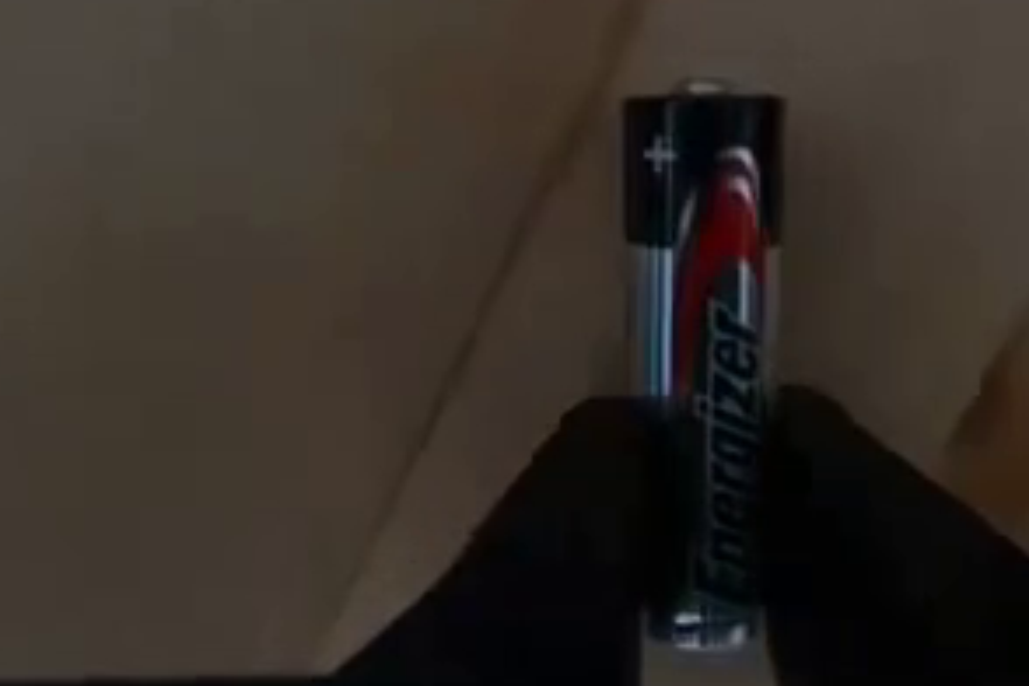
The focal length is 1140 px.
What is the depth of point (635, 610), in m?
0.070
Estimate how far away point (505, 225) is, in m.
0.108
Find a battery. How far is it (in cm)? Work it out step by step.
Pixel: (701, 176)
Edges: (703, 82), (703, 649)
Span in the image = 649 - 82 = 567 px
Actual span ≈ 4.7 cm
Distance from the camera = focal length × actual span / span in the image = 1140 × 4.7 / 567 = 9.4 cm
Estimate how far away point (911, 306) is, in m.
0.111
